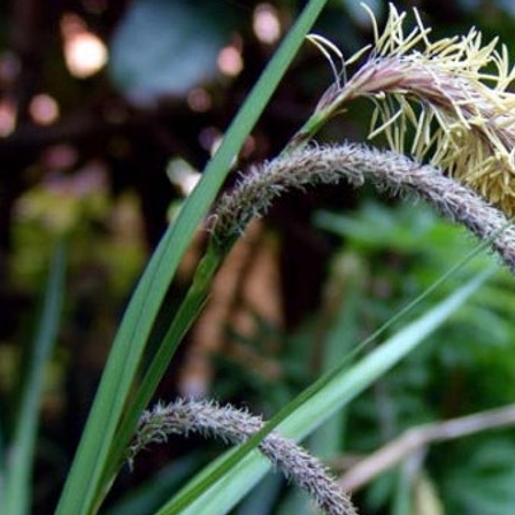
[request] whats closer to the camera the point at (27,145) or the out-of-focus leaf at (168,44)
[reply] the out-of-focus leaf at (168,44)
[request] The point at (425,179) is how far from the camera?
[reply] roughly 14.4 in
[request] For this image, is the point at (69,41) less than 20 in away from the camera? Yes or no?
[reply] no
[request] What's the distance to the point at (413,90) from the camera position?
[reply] roughly 14.9 in
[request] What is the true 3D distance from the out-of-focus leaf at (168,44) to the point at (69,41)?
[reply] roughly 10.6 in
